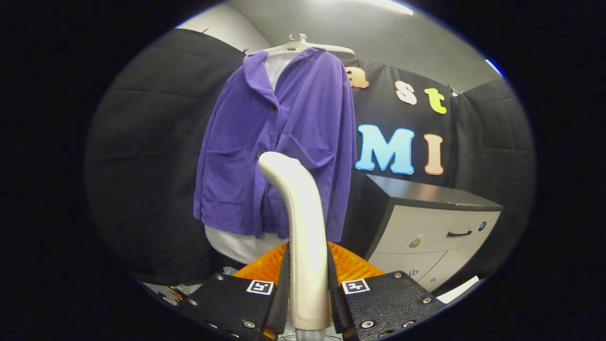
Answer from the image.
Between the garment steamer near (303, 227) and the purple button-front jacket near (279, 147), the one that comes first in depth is the garment steamer.
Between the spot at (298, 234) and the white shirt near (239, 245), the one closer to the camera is the spot at (298, 234).
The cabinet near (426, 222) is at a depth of 24.6 cm.
